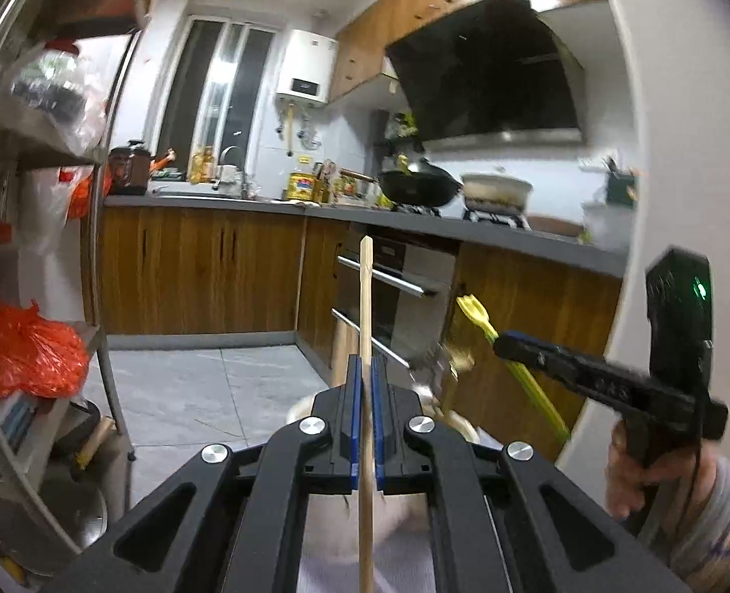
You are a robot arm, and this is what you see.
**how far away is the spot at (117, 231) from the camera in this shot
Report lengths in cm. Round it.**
Depth: 111 centimetres.

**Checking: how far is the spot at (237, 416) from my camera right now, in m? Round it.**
1.08 metres or so.

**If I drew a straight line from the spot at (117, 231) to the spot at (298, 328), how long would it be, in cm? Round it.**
It's about 112 centimetres.

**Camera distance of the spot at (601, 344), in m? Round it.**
About 0.42 metres from the camera.

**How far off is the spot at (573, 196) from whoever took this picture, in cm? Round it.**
It's 93 centimetres away.

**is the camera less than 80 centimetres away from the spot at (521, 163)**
Nope.

